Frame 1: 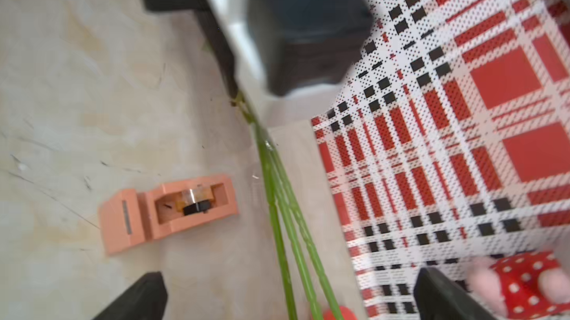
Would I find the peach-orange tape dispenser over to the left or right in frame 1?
Left.
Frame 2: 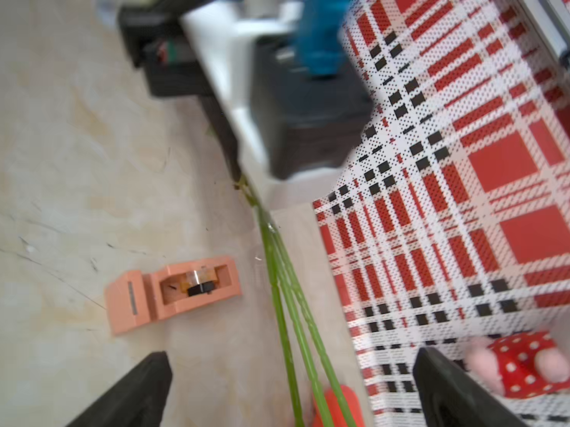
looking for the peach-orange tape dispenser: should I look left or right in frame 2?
Left.
